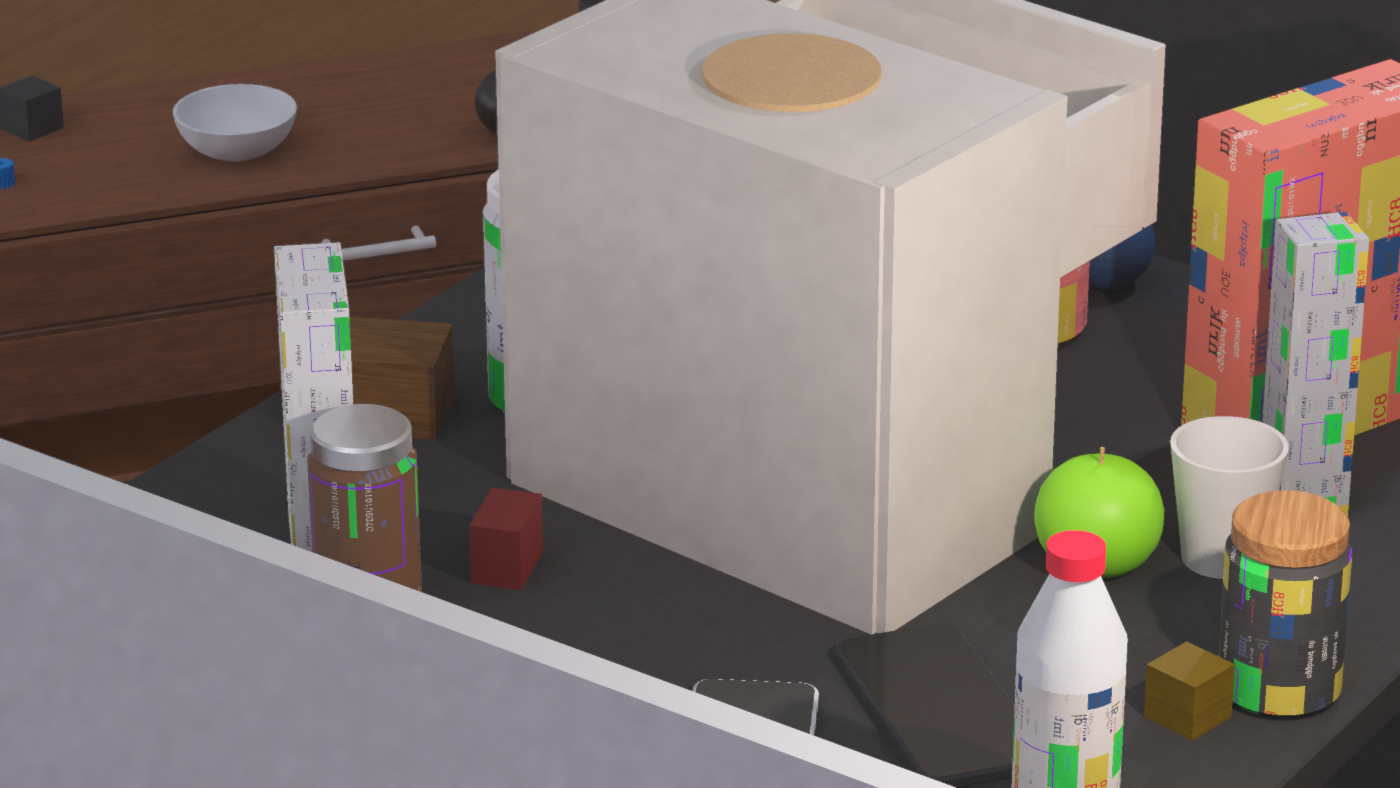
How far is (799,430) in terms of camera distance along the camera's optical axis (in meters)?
2.45

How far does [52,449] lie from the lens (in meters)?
4.20

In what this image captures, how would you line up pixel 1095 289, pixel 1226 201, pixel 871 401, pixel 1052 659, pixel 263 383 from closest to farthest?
1. pixel 1052 659
2. pixel 871 401
3. pixel 1226 201
4. pixel 1095 289
5. pixel 263 383

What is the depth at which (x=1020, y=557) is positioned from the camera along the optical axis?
8.363 feet

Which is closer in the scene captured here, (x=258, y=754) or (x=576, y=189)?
(x=258, y=754)

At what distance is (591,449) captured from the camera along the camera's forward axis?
8.433ft

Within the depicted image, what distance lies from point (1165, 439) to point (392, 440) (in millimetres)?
520

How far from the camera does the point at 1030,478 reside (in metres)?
2.54

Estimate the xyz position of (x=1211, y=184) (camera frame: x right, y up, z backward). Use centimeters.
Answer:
(30.2, 12.4, -258.4)

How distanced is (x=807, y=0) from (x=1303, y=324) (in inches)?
14.95

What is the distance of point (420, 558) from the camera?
2481 millimetres

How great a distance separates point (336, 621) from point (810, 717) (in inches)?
12.53

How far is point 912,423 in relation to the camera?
95.47 inches

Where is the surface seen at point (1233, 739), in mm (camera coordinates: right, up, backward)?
(290, -188, -2375)

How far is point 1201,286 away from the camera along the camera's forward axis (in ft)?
8.59

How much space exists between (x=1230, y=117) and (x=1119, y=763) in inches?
19.18

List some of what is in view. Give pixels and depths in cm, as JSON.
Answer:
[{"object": "box", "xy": [1283, 178], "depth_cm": 255.0}, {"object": "bottle", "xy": [1070, 674], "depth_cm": 221.1}]
